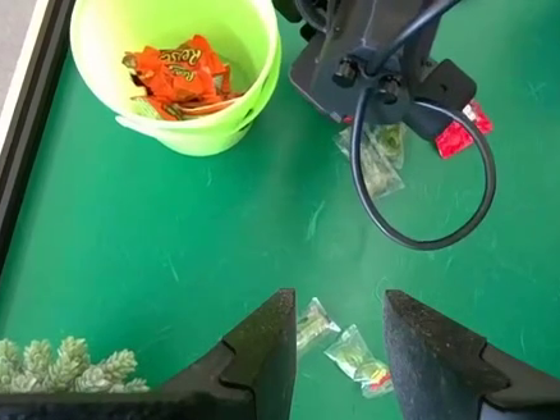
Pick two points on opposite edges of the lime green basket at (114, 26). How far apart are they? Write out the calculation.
Real span: about 14.3 cm
Edge pixels: (82, 78), (278, 78)
Span in pixels = 278 - 82 = 196 px
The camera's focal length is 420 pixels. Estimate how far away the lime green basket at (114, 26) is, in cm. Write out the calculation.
Depth = focal length * real span / span in pixels = 420 * 14.3 / 196 = 30.6 cm
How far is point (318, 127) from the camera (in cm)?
41.6
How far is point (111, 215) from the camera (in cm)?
38.6
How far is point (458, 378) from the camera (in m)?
0.065
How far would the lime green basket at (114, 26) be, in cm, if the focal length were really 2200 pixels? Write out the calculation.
Depth = focal length * real span / span in pixels = 2200 * 14.3 / 196 = 160.5 cm
